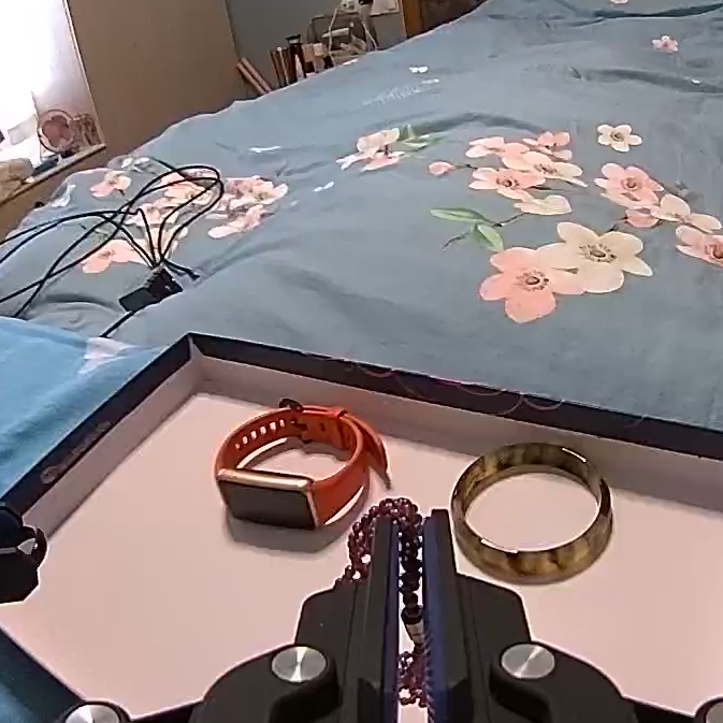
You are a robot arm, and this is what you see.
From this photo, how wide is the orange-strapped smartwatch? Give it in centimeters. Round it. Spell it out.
seven centimetres
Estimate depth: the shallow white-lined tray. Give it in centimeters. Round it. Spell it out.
twenty-five centimetres
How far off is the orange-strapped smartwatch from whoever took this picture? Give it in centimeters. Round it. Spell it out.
twenty-six centimetres
